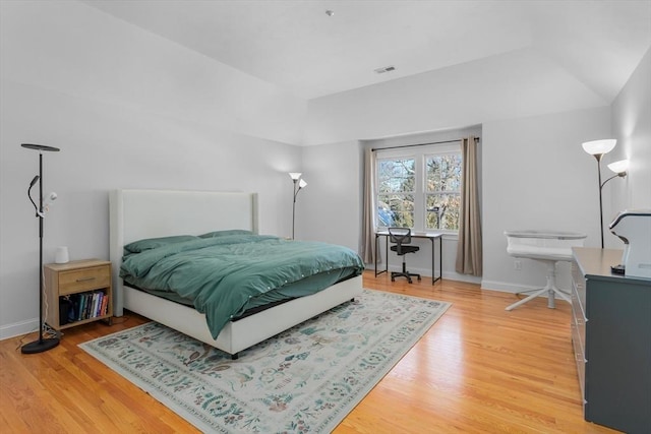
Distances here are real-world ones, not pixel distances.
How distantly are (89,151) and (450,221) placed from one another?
5.08 metres

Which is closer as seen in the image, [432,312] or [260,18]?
[260,18]

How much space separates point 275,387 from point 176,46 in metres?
3.41

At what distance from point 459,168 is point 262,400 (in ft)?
14.9

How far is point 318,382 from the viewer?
222cm

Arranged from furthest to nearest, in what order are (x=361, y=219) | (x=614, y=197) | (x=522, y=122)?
(x=361, y=219) → (x=522, y=122) → (x=614, y=197)

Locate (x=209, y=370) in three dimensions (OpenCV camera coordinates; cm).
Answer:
(-86, 114, 238)

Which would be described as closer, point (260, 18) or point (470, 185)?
point (260, 18)

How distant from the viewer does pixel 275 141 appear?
593 cm

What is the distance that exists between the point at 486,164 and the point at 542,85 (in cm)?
113

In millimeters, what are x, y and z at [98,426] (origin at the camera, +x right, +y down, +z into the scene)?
(-1262, 1163, 1788)

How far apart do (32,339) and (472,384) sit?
3.74 m

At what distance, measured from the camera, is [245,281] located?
2506 mm

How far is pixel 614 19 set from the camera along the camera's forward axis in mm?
2266

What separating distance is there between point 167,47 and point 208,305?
8.87 ft

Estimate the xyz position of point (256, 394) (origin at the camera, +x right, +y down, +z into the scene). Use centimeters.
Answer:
(-44, 115, 208)

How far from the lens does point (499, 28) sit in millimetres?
3061

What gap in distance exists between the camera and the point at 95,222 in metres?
3.58

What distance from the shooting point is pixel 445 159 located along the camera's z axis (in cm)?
537

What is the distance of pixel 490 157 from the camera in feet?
14.9

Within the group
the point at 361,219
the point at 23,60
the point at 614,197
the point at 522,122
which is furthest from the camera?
the point at 361,219

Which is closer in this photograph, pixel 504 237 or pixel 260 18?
pixel 260 18

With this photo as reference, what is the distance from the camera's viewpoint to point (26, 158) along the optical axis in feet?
10.1
